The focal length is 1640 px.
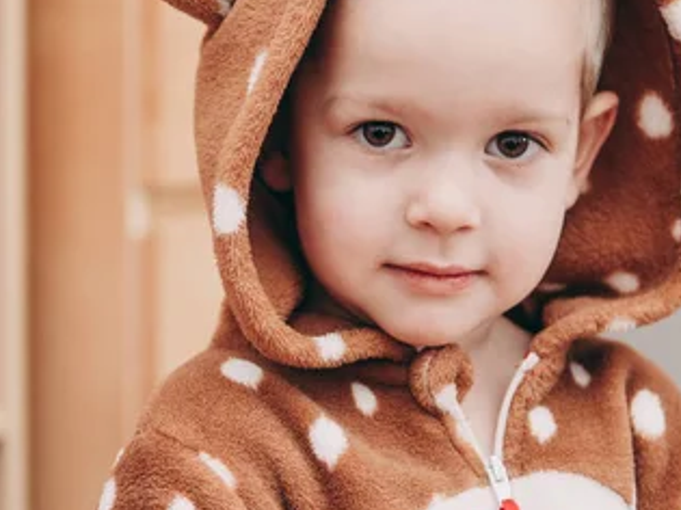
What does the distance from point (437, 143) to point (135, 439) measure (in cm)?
22

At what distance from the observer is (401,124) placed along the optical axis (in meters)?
0.84

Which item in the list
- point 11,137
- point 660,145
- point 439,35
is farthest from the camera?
point 11,137

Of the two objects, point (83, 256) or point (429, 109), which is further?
point (83, 256)

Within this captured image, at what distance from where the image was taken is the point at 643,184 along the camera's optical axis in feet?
3.26

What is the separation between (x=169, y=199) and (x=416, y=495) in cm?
59

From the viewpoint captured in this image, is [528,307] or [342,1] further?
[528,307]

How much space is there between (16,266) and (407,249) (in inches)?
24.2

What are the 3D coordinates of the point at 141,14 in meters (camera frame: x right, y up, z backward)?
(-0.16, 0.20, -1.36)

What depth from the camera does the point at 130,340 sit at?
54.3 inches

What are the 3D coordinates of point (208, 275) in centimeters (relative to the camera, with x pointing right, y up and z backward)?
(-11, -2, -142)

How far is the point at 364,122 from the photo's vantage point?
848 millimetres

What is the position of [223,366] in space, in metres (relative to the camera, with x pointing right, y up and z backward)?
(-0.06, -0.06, -0.88)

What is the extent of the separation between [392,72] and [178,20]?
0.58m

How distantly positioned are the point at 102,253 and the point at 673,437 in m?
0.59

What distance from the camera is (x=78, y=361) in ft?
4.66

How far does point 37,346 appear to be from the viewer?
1457 mm

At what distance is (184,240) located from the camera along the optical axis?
140 centimetres

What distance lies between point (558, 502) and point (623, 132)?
235mm

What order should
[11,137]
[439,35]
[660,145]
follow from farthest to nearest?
[11,137] → [660,145] → [439,35]

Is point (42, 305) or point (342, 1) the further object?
point (42, 305)

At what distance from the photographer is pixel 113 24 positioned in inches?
53.3

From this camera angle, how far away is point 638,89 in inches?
38.7
